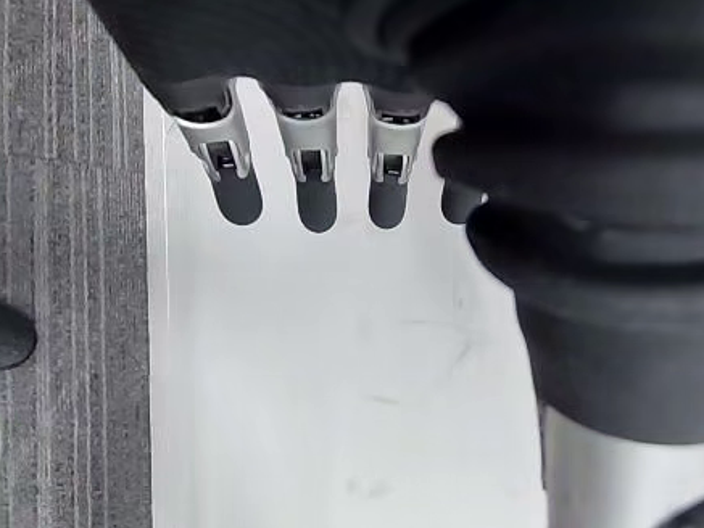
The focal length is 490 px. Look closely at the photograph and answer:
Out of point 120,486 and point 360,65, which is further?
point 120,486

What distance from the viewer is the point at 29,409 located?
0.546 metres

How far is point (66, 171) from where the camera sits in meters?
0.587

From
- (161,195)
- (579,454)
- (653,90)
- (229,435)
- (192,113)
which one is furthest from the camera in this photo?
(161,195)

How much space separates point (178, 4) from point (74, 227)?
1.949 ft

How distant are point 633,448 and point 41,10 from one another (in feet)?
2.345

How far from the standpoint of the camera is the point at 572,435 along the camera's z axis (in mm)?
60

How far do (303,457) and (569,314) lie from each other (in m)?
0.309

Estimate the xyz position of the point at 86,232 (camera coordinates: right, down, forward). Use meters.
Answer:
(-0.293, -0.036, 0.591)

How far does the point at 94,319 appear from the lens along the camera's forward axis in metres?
0.587

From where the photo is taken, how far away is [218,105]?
122 mm

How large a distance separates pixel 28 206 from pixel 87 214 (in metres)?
0.053

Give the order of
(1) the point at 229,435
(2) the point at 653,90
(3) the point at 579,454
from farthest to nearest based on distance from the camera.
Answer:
(1) the point at 229,435 > (3) the point at 579,454 > (2) the point at 653,90

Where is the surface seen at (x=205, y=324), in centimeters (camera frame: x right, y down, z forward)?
(-13.2, 5.5, 47.3)

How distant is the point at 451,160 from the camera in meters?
0.058

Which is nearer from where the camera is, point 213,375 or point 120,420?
point 213,375

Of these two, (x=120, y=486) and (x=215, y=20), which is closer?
(x=215, y=20)

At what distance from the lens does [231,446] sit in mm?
429

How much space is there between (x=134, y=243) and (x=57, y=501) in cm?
28.2

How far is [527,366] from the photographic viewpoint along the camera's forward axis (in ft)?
0.567

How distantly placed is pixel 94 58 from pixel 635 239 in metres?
0.687

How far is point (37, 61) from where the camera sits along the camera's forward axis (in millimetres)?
579

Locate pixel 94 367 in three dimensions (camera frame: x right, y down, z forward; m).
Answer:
(-0.280, 0.113, 0.581)
